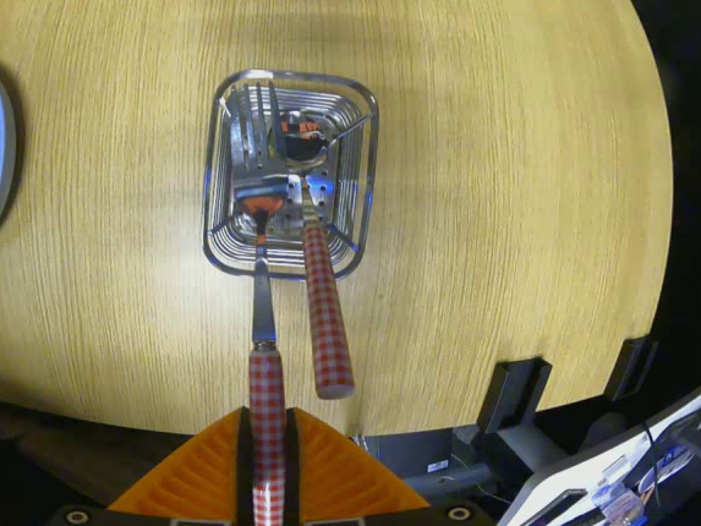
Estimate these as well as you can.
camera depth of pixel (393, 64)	25.3 centimeters
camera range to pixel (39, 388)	27.1 centimeters
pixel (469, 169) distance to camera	27.9 centimeters
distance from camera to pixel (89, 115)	22.8 centimeters
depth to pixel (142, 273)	26.1 centimeters
